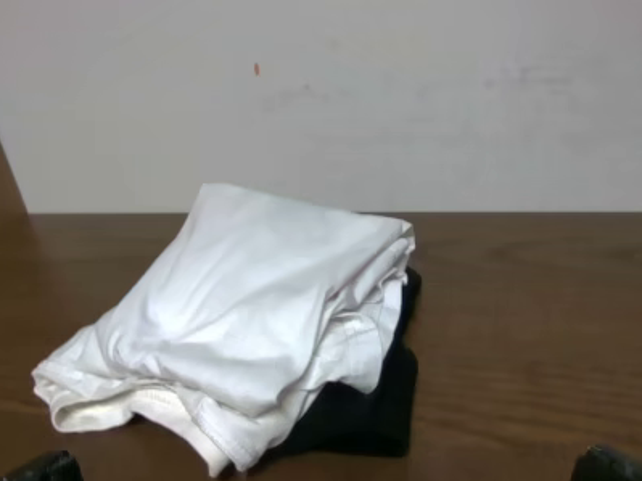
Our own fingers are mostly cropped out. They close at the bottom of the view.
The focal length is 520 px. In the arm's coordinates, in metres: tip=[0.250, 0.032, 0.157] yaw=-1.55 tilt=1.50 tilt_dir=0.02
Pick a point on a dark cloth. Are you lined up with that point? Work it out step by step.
Dark cloth: at (354, 423)
Spot straight below the gripper: below the image
Gap right in the image: about 0.008 m
Gap up in the image: about 0.152 m
Image right, in the arm's axes = (cos(yaw), sin(yaw)) = (cos(-1.55), sin(-1.55)) = (0.021, -1.000)
Image up, in the arm's axes = (-sin(yaw), cos(yaw)) = (1.000, 0.021)
Move = gap right * image right + gap up * image up = 0.008 * (0.021, -1.000) + 0.152 * (1.000, 0.021) = (0.152, -0.005) m
New position = tip + move = (0.250, 0.032) + (0.152, -0.005) = (0.402, 0.027) m
Distance to move = sqrt(0.152^2 + (-0.005)^2) = 0.152 m
Lined up (within 0.02 m)? 0.152 >= 0.02, so no
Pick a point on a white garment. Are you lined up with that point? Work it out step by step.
White garment: at (255, 316)
Spot straight below the gripper: below the image
Gap right in the image: about -0.047 m
Gap up in the image: about 0.190 m
Image right, in the arm's axes = (cos(yaw), sin(yaw)) = (cos(-1.55), sin(-1.55)) = (0.021, -1.000)
Image up, in the arm's axes = (-sin(yaw), cos(yaw)) = (1.000, 0.021)
Move = gap right * image right + gap up * image up = -0.047 * (0.021, -1.000) + 0.190 * (1.000, 0.021) = (0.189, 0.051) m
New position = tip + move = (0.250, 0.032) + (0.189, 0.051) = (0.439, 0.083) m
Distance to move = sqrt(0.189^2 + 0.051^2) = 0.196 m
Lined up (within 0.02 m)? 0.196 >= 0.02, so no
